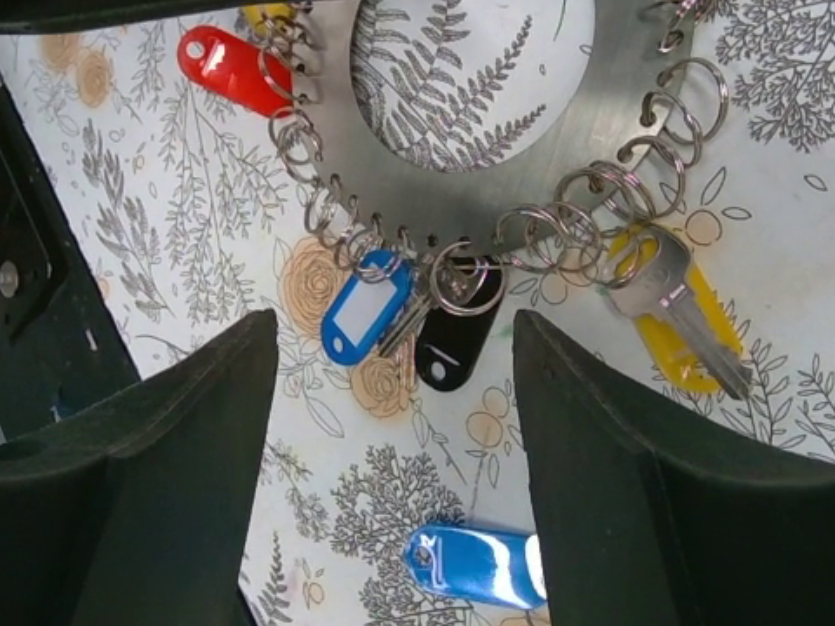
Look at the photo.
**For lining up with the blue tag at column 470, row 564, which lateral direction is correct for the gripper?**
right

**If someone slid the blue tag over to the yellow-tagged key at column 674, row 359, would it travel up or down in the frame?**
up

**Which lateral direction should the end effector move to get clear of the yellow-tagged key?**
left

